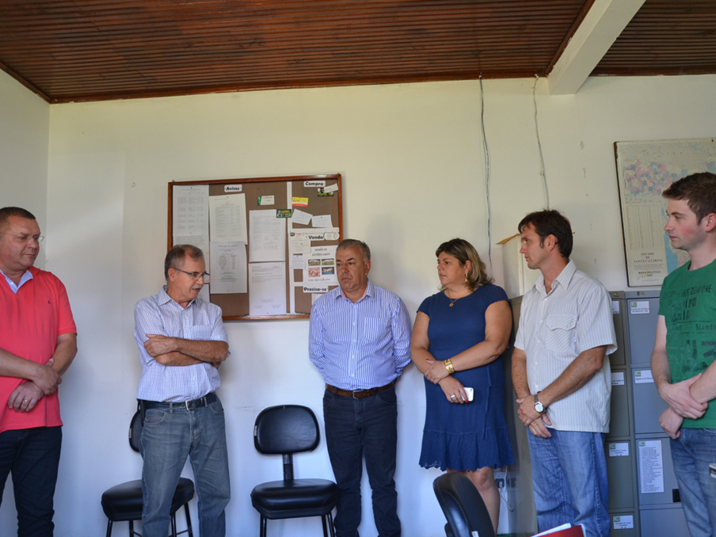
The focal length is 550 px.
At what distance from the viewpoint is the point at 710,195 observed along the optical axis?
196 centimetres

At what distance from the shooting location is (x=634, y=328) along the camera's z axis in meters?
2.98

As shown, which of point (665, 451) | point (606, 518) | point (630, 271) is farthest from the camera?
point (630, 271)

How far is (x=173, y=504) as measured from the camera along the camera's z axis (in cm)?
280

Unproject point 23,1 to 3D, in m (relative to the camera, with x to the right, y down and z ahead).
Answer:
(-1.67, -1.34, 2.80)

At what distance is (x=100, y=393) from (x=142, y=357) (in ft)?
3.42

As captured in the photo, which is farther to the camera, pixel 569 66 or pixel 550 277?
pixel 569 66

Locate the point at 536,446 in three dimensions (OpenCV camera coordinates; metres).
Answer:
(0.81, 0.81, 2.52)

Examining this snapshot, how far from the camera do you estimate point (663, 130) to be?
144 inches

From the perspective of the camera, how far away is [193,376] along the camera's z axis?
9.06 ft

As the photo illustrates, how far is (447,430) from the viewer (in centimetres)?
284

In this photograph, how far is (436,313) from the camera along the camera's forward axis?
9.90 ft

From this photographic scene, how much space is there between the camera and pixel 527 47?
3382mm

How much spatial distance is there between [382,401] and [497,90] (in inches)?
85.9

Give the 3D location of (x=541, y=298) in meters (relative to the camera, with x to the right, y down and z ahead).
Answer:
(0.86, 0.14, 2.60)

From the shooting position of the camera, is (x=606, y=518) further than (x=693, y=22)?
No

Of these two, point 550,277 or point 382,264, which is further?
point 382,264

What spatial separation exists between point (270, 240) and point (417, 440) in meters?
1.57

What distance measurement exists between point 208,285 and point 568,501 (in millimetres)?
2413

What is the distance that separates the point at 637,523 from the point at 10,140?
4224 millimetres

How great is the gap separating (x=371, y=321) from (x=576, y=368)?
3.80 feet

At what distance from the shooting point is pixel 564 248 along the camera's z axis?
8.43ft

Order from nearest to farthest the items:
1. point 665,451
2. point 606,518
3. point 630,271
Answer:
point 606,518 < point 665,451 < point 630,271
